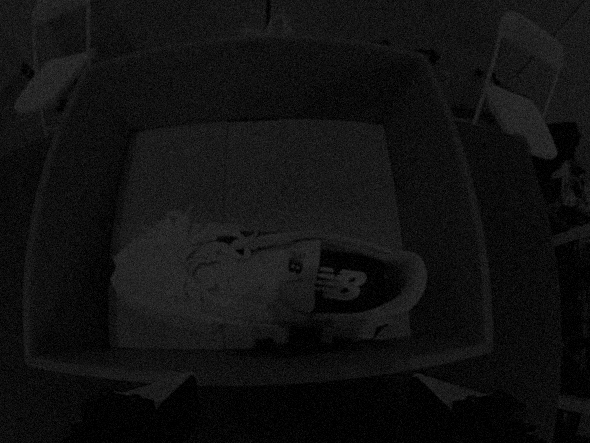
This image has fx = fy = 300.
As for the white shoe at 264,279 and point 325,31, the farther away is point 325,31.
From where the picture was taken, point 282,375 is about 15.9 cm away.
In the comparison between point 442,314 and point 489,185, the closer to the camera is point 442,314.
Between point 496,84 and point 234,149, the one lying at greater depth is point 496,84.
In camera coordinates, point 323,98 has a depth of 34.4 cm.
